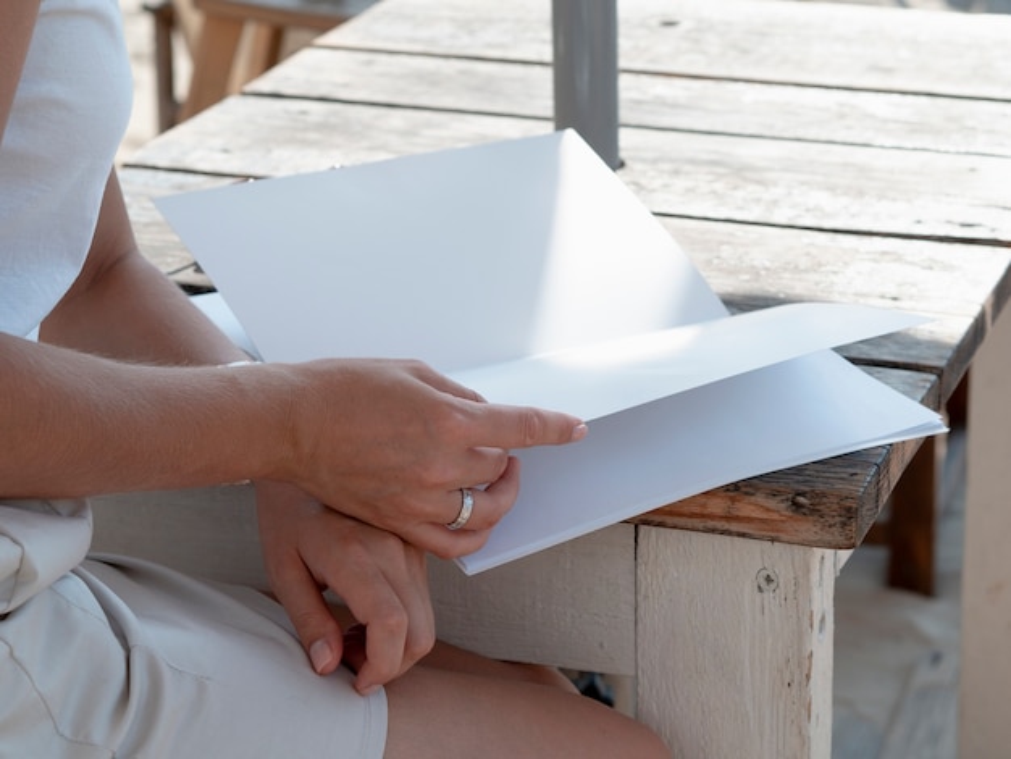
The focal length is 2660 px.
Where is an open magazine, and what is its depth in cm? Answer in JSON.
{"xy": [545, 325], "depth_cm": 142.5}
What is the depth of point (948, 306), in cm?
151.0
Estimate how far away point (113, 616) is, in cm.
127.5
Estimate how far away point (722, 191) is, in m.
1.710
